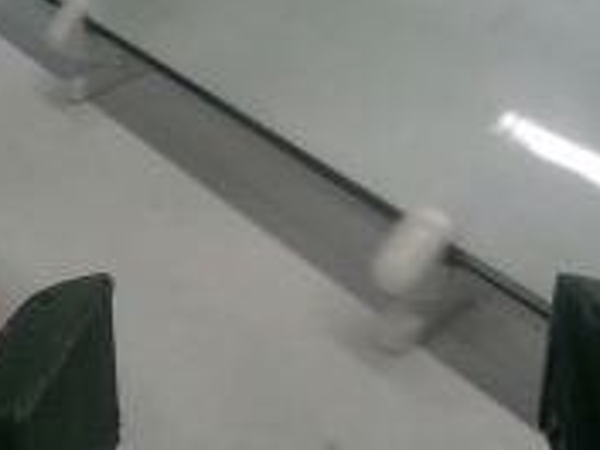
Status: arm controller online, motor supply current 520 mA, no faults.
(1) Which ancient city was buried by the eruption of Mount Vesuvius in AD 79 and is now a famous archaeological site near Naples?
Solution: Pompeii was buried by the eruption of Mount Vesuvius.
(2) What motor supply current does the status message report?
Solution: The motor supply current is 520 mA.
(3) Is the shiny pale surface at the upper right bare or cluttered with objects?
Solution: The shiny pale surface is bare.
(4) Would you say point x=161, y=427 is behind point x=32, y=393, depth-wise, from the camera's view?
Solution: yes
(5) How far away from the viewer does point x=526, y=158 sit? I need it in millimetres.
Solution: 172
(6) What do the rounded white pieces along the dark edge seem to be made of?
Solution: White plastic
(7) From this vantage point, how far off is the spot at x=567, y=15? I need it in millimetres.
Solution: 175
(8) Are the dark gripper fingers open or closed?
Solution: Open, spread wide apart
